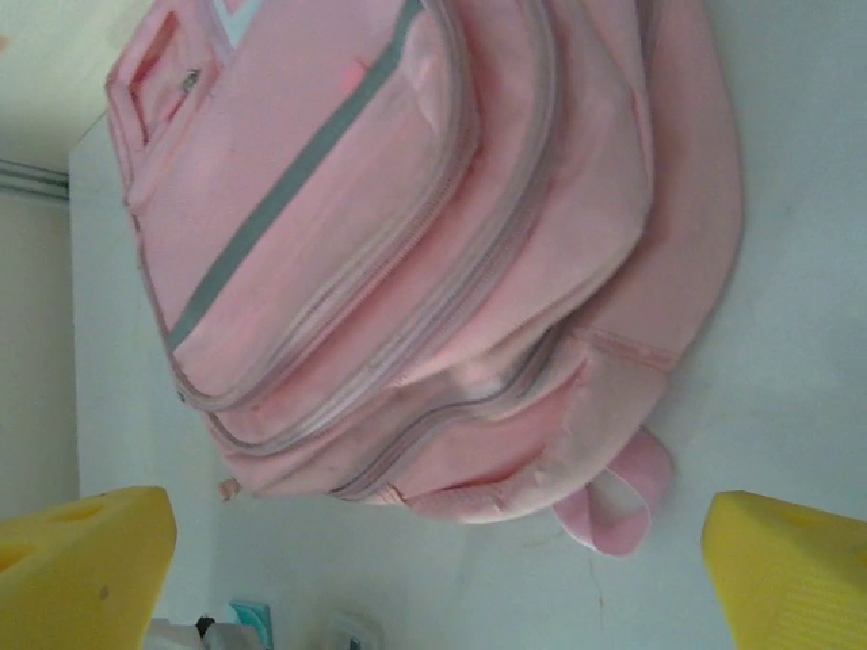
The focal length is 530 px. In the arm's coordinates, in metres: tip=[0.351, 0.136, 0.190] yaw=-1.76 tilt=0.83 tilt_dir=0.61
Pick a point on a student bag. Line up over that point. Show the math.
Student bag: pixel (408, 230)
Going straight down, the gripper lands at: (685, 427)
Offset right in the image ≈ -0.065 m
Offset up in the image ≈ 0.073 m
Image right, in the arm's axes = (cos(yaw), sin(yaw)) = (cos(-1.76), sin(-1.76)) = (-0.188, -0.982)
Image up, in the arm's axes = (-sin(yaw), cos(yaw)) = (0.982, -0.188)
Move = offset right * image right + offset up * image up = -0.065 * (-0.188, -0.982) + 0.073 * (0.982, -0.188) = (0.084, 0.050) m
Goal = tip + move = (0.351, 0.136) + (0.084, 0.050) = (0.435, 0.186) m
Length of the move = sqrt(0.084^2 + 0.050^2) = 0.098 m
Lined up already (within 0.02 m)? 0.098 >= 0.02, so no
